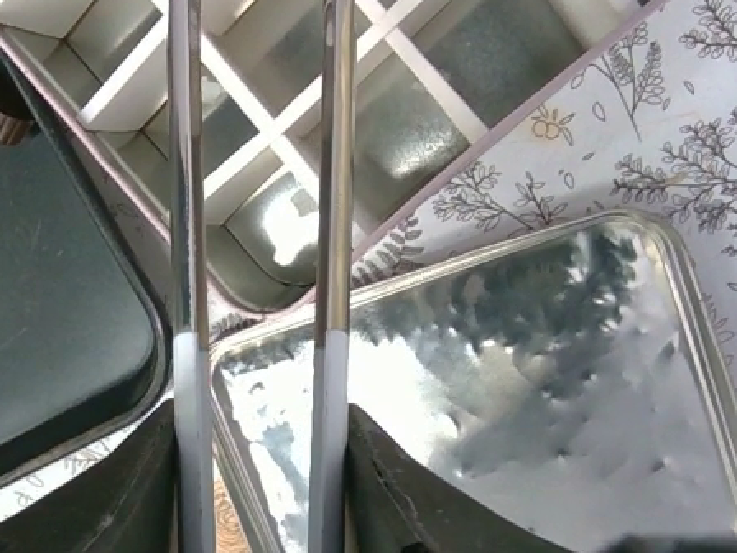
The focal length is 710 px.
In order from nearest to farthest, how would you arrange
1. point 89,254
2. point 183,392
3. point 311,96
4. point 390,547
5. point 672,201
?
point 390,547 → point 183,392 → point 311,96 → point 672,201 → point 89,254

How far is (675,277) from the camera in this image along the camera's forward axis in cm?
25.8

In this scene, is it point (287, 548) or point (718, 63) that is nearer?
point (718, 63)

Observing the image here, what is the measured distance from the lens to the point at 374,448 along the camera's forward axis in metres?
0.109

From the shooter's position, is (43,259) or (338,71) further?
(43,259)

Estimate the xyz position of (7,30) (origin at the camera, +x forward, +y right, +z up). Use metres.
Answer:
(0.222, -0.117, 0.080)

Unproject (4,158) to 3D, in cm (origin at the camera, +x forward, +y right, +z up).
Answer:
(27.9, -15.1, 4.9)

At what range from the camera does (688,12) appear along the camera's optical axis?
245 millimetres

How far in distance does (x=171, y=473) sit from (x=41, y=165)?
0.715 ft

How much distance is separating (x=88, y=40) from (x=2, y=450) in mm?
184

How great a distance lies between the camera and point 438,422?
278 millimetres

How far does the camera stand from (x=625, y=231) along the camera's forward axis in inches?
10.14

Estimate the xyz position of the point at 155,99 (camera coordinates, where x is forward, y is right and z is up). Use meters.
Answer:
(0.244, -0.075, 0.062)

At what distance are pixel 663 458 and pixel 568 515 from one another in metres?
0.041

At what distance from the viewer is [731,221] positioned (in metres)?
0.255

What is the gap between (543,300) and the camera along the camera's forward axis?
0.868ft

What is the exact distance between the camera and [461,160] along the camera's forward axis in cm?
22.5

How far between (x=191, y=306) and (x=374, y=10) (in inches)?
4.85

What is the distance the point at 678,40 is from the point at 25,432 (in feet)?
0.972

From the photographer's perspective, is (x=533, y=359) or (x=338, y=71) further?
(x=533, y=359)

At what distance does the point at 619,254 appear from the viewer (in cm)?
25.9

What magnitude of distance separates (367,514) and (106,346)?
22.7 centimetres

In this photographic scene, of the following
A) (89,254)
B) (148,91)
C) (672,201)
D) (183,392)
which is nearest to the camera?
(183,392)
